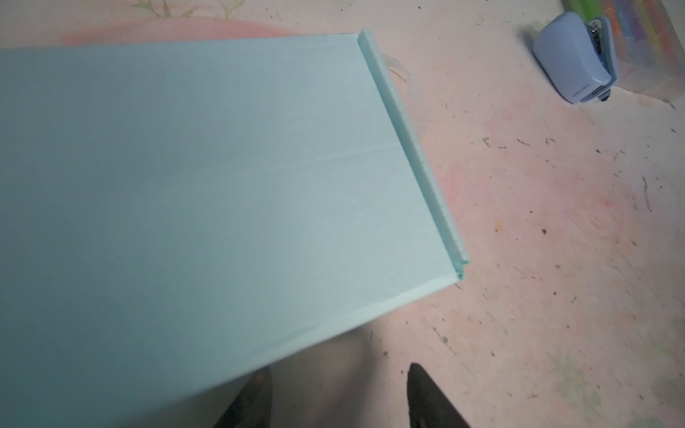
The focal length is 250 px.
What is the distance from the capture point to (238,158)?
8.8 centimetres

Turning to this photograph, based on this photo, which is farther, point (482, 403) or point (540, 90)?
point (540, 90)

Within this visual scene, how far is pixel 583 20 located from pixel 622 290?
0.178m

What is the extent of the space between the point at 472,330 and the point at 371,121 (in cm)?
10.6

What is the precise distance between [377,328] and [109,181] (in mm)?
111

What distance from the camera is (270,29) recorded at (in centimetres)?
15.9

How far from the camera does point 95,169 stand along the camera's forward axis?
7.5 centimetres

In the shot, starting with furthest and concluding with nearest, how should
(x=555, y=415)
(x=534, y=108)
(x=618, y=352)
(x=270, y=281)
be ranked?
(x=534, y=108) → (x=618, y=352) → (x=555, y=415) → (x=270, y=281)

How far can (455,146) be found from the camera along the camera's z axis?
0.536 feet

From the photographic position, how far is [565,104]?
0.676 ft

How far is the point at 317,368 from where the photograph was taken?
0.331 feet

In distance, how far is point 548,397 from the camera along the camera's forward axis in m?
0.121

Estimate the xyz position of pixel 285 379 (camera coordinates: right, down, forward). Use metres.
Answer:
(-0.023, 0.063, 0.097)

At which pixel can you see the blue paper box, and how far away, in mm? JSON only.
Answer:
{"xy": [203, 182], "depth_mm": 82}

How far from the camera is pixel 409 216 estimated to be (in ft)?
0.310

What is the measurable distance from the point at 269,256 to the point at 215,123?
5.0 cm

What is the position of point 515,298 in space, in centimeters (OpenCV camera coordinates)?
(9.5, 4.4, 13.6)

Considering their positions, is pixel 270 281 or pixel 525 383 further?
pixel 525 383
